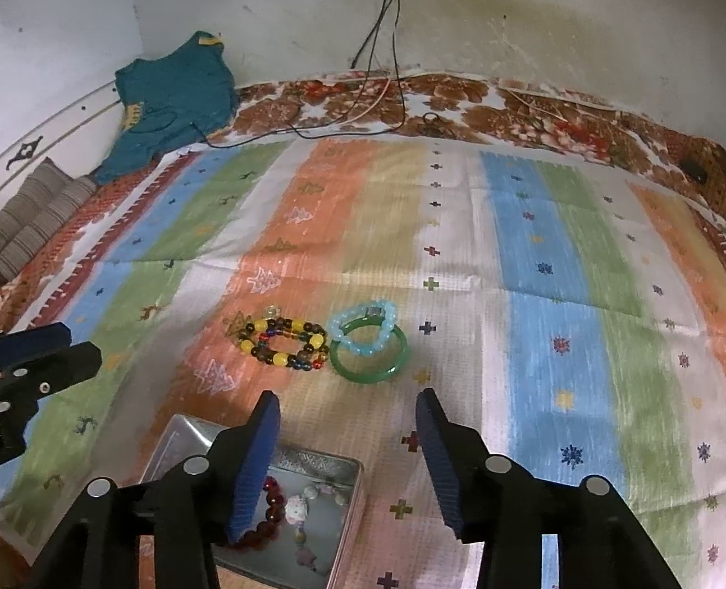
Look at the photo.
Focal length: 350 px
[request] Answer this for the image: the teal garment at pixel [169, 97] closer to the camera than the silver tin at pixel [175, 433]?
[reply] No
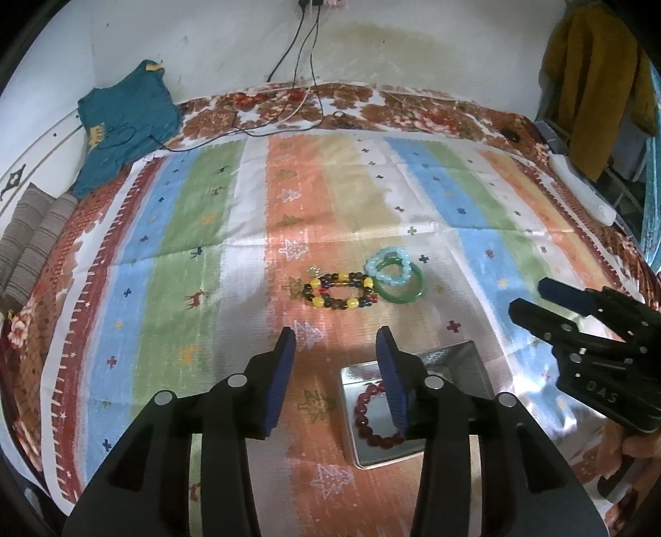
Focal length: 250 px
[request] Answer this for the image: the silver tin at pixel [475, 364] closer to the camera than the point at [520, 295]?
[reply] Yes
